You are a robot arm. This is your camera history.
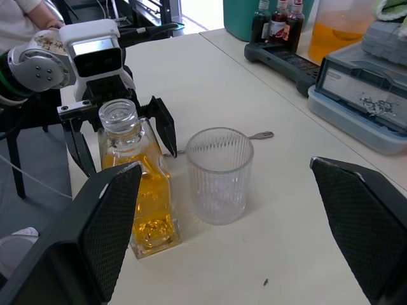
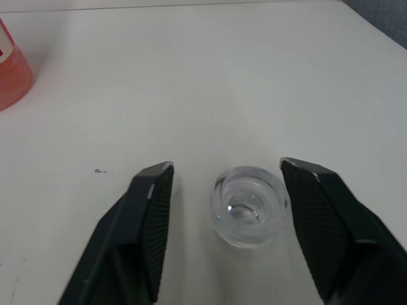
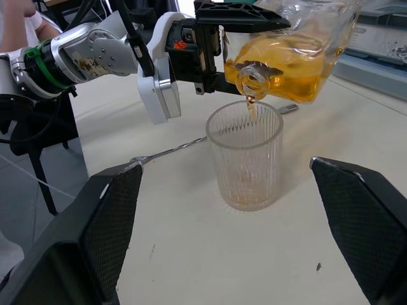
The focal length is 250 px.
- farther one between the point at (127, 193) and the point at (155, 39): point at (155, 39)
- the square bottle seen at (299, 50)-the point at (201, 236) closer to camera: square bottle seen at (299, 50)
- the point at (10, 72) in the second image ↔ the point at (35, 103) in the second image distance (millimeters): 20
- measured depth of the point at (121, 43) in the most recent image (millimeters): 247
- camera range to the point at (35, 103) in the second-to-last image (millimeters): 151
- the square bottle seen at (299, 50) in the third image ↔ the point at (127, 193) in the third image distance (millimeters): 168
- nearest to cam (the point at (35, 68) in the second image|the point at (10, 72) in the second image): point at (10, 72) in the second image
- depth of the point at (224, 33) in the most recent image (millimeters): 207
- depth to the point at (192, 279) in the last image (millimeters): 221
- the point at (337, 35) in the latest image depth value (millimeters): 194
